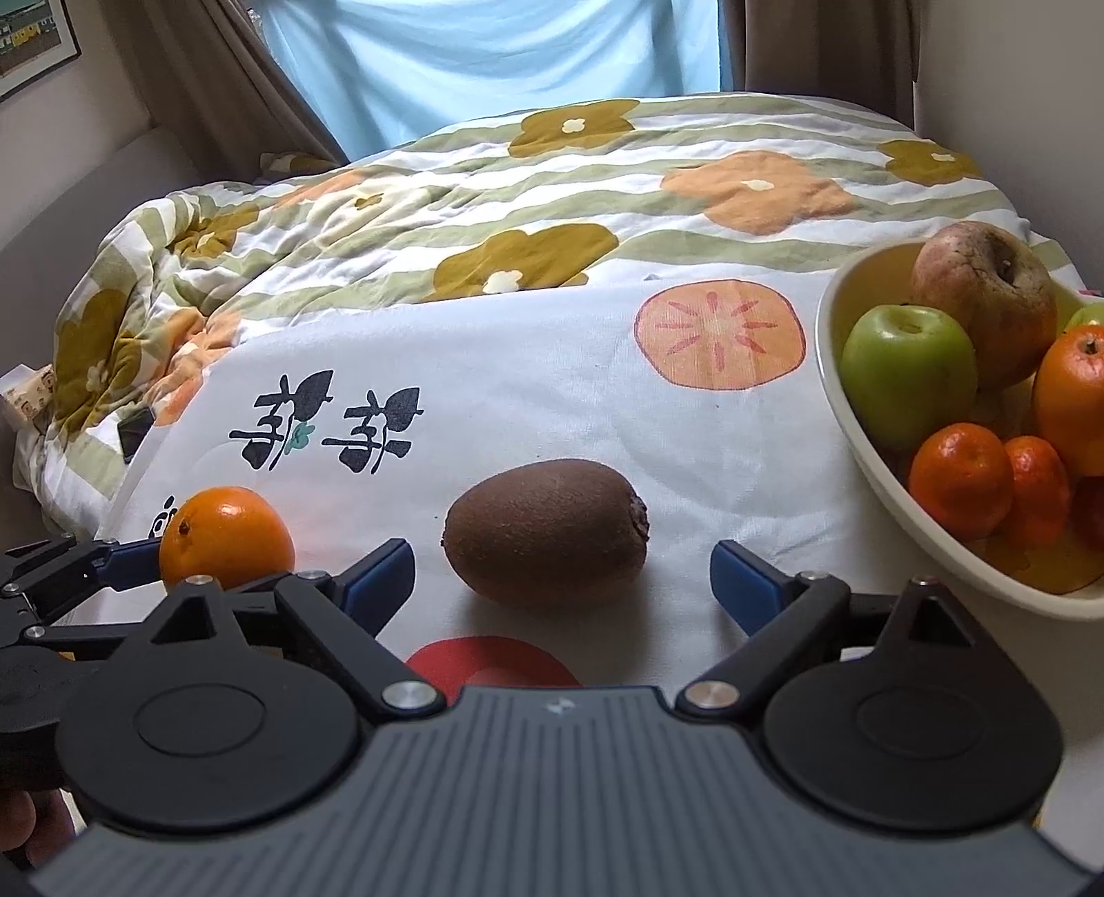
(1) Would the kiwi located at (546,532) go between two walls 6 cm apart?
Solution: Yep
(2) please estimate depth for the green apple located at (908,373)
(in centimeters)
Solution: That's 13.8 cm.
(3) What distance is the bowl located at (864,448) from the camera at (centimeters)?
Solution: 13.9 cm or so.
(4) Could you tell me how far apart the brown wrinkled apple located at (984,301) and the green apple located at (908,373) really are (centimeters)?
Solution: Approximately 5.2 cm.
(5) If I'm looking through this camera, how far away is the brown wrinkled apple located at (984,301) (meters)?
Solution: Around 0.137 m.
